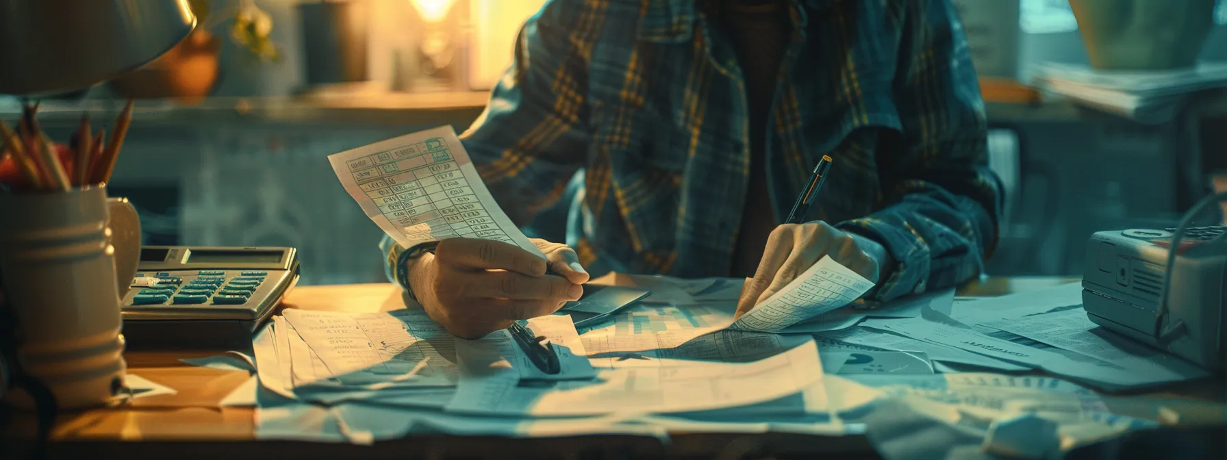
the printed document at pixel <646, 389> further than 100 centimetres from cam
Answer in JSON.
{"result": false}
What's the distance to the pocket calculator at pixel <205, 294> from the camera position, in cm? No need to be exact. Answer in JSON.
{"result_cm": 103}
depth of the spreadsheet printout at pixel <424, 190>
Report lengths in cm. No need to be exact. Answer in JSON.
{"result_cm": 98}
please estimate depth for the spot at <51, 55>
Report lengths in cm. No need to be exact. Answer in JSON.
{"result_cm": 86}
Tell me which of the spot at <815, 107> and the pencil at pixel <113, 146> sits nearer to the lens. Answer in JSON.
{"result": "pencil at pixel <113, 146>"}
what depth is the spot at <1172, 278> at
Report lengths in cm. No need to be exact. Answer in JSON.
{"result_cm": 91}
